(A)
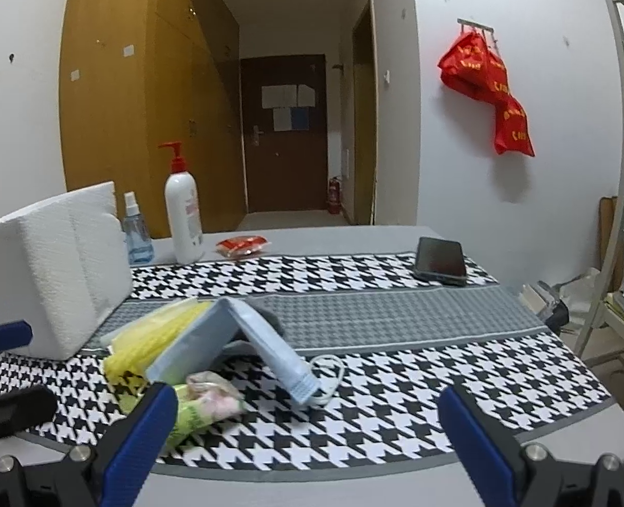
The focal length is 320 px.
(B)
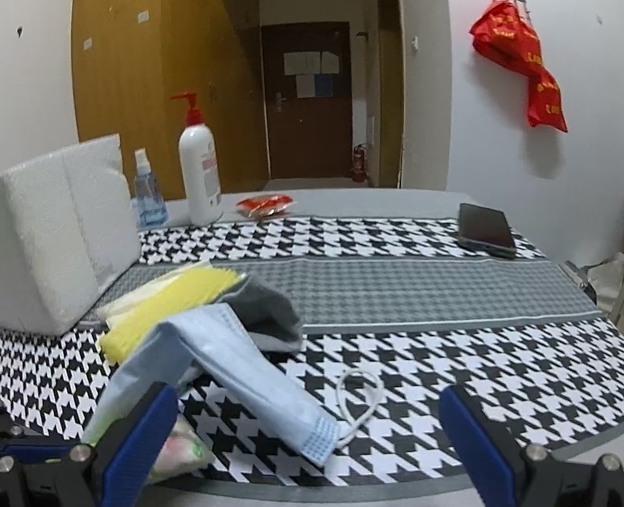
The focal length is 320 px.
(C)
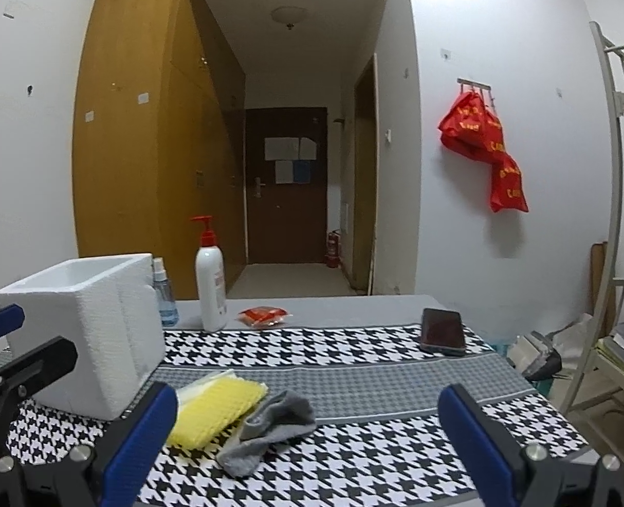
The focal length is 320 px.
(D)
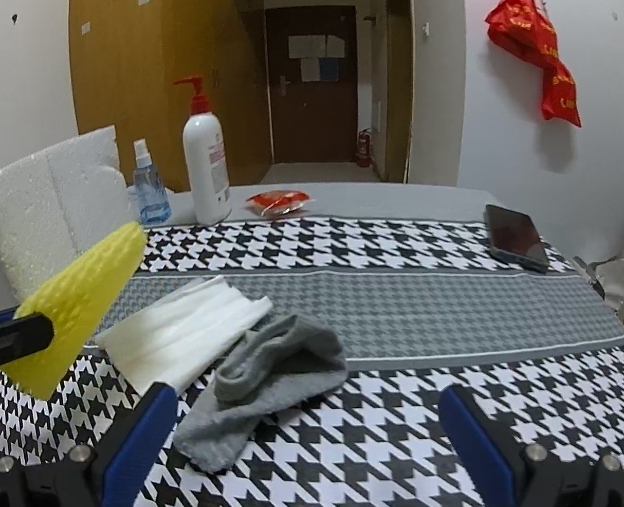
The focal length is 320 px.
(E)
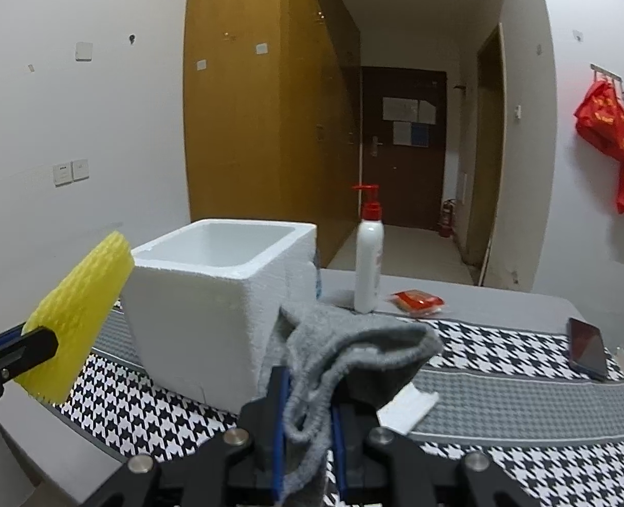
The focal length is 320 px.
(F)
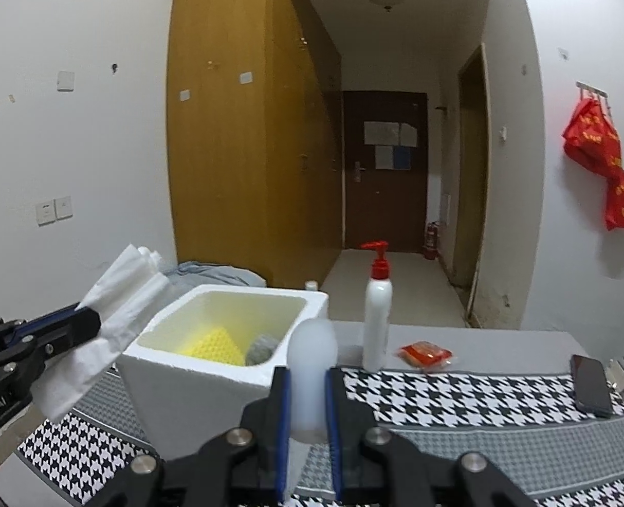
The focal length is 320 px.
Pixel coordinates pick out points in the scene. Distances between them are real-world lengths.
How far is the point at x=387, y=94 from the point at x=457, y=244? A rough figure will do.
207 centimetres
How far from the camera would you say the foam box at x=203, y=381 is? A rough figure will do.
21 centimetres
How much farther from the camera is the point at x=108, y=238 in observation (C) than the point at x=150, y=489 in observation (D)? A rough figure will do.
136 centimetres
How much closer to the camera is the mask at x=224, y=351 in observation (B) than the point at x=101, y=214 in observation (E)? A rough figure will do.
102 centimetres
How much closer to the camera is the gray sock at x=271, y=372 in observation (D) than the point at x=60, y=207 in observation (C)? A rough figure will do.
113 centimetres
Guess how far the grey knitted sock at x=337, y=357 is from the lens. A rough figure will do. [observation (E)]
9 centimetres
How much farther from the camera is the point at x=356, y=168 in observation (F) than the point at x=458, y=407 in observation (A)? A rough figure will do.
374 centimetres
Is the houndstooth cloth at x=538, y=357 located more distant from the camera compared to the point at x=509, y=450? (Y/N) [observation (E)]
Y
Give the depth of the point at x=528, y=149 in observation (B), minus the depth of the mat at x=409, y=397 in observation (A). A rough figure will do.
95 centimetres
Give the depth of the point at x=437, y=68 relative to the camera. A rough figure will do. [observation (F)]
322 centimetres
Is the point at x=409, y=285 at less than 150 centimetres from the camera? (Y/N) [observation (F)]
N
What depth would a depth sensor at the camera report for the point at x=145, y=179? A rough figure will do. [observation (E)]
137 centimetres
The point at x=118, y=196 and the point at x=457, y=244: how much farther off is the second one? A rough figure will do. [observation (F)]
147 centimetres
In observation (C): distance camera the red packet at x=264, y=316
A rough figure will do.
53 centimetres
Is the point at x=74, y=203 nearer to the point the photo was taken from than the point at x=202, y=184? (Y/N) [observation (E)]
Y
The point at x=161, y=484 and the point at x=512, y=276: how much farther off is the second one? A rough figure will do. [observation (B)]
17 centimetres
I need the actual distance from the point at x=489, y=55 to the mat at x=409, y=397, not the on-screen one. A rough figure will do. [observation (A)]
149 centimetres
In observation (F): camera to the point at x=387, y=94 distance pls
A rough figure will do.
348 centimetres
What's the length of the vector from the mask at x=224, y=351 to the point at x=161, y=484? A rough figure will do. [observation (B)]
9 centimetres
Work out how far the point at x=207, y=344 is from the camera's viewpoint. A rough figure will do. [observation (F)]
37 centimetres
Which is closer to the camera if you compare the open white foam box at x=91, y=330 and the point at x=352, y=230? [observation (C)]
the open white foam box at x=91, y=330
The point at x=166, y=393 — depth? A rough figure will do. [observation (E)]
32 centimetres
